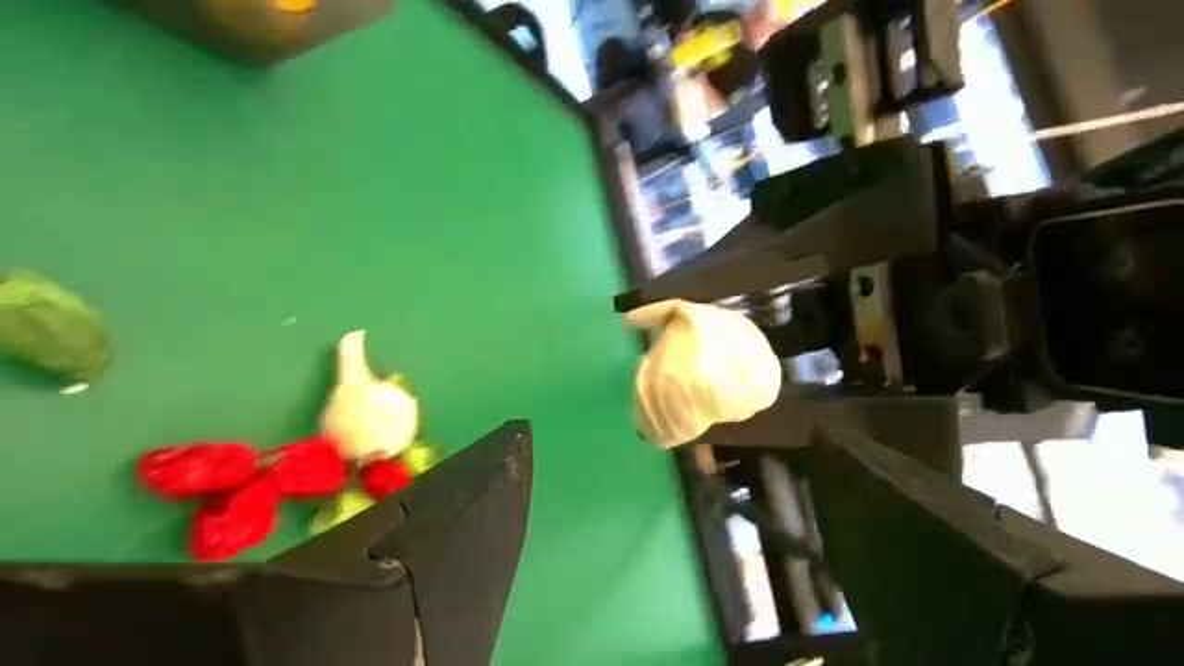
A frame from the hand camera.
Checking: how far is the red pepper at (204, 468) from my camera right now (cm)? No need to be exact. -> Around 23 cm.
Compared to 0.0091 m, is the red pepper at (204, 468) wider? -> Yes.
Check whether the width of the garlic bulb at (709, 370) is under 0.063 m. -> Yes.
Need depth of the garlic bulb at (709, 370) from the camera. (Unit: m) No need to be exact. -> Around 0.13 m.
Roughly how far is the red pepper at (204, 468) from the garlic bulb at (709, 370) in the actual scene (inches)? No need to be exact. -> Around 8 in.
